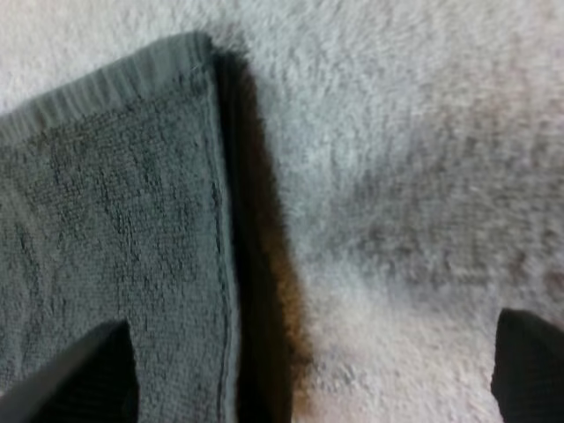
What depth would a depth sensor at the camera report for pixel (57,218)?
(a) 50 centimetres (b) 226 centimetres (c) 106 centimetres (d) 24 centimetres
d
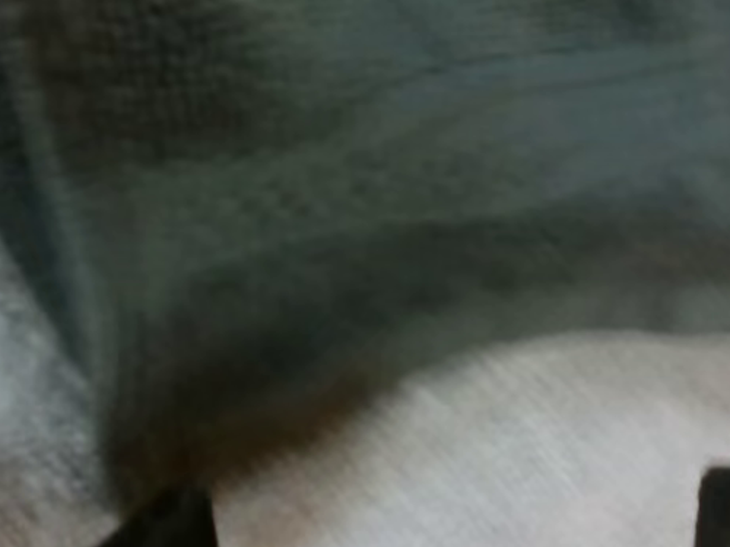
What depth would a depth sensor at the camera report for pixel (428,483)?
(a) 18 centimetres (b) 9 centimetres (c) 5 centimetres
a
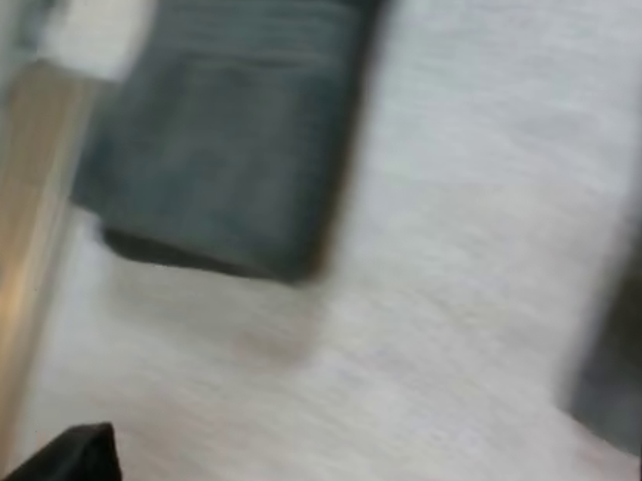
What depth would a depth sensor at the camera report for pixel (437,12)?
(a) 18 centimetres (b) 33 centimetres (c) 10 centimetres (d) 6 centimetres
b
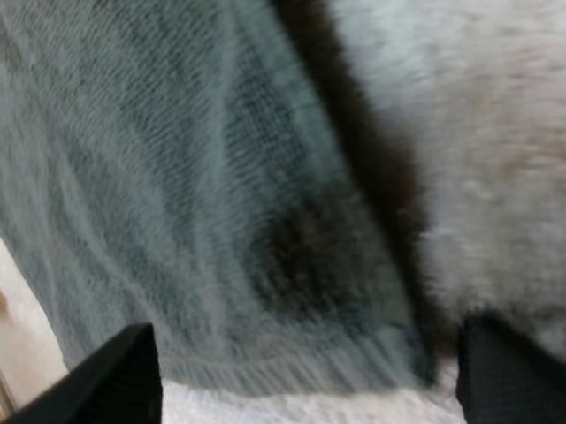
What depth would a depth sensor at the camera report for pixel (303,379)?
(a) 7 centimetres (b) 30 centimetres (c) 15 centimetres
c
